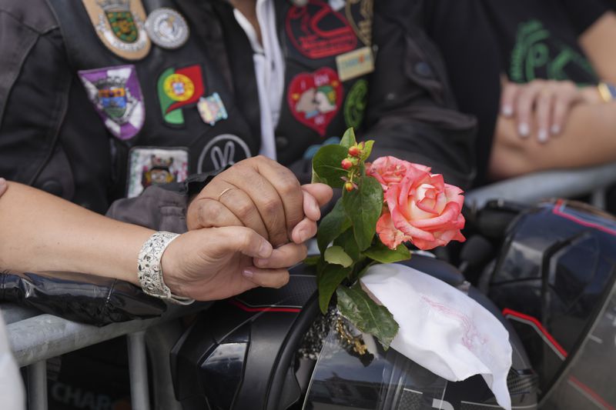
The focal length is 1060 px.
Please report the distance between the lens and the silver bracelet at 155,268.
Around 35.5 inches
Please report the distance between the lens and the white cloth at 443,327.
Around 35.4 inches
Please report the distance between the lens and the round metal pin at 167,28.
Around 45.4 inches
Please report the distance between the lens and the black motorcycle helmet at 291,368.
Around 35.9 inches
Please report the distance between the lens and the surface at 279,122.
Around 49.6 inches
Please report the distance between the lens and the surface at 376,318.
Around 35.2 inches
